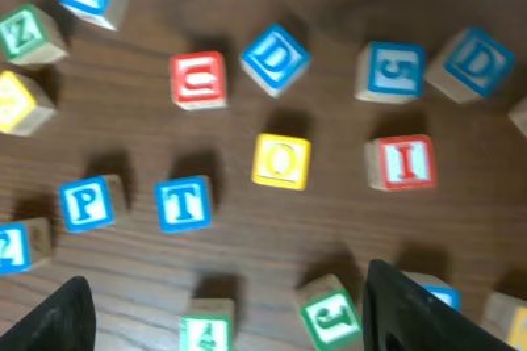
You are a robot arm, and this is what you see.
Centering the tool tip on the yellow-framed cube calls for a sideways translation of 1.5 in right.
Along the tool axis, the yellow-framed cube sits beyond the tool tip by 6.2 in.
